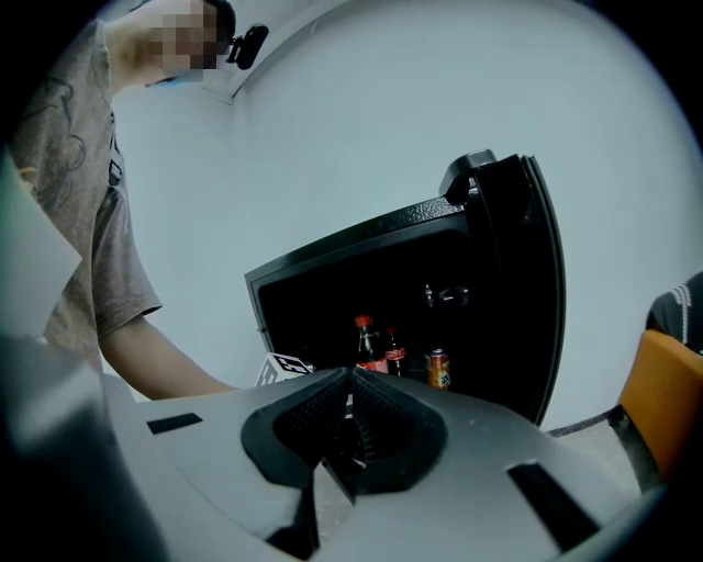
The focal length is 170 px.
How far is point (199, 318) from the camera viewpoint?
0.644 m

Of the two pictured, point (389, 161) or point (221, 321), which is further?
point (221, 321)

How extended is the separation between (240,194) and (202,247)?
397mm

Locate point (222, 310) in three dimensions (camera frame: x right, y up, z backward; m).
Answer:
(-0.684, -0.150, -0.742)

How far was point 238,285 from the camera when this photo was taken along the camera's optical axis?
0.819m

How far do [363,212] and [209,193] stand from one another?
90.2 cm

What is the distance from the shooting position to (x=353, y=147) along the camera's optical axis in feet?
1.802

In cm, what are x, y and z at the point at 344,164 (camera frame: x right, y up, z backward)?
(-3.0, 46.4, -57.4)

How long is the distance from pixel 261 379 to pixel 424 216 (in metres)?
0.286

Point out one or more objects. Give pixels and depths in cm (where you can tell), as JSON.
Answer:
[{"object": "cola bottle", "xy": [365, 341]}, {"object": "orange can", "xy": [439, 368], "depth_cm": 34.7}]

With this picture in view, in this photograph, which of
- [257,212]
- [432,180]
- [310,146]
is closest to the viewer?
[432,180]

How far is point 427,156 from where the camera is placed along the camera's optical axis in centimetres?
45.4

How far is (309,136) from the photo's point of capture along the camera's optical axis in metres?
0.614

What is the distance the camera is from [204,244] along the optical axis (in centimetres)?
69.7

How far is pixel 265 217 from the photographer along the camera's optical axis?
30.37 inches

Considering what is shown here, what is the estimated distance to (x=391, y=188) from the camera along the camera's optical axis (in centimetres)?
52.3

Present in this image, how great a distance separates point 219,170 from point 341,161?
825mm

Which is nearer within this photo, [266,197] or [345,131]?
[345,131]
